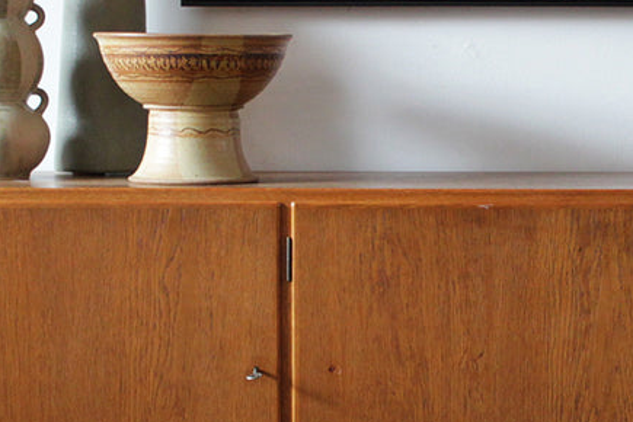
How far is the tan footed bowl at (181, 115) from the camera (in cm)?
224.0
